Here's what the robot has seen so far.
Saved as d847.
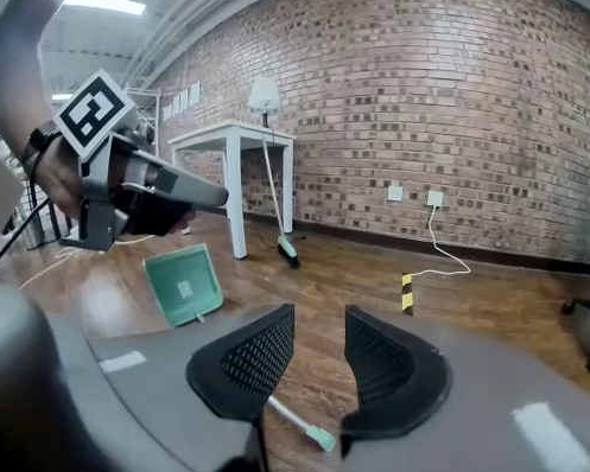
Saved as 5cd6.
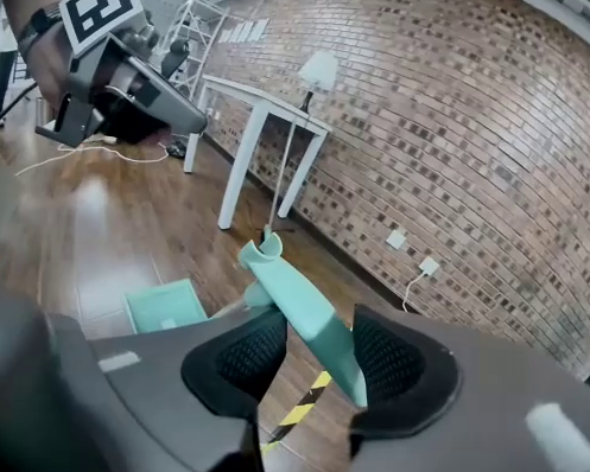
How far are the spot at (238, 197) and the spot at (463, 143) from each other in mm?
about 1564 mm
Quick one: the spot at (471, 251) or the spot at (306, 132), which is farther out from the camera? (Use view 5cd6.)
the spot at (306, 132)
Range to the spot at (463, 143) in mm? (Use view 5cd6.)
about 627 mm
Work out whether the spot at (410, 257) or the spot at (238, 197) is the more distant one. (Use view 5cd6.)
the spot at (238, 197)
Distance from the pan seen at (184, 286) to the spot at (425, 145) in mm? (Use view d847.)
about 1434 mm
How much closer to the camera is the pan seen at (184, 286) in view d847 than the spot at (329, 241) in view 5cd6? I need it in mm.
640 mm
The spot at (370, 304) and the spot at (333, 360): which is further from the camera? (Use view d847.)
the spot at (370, 304)
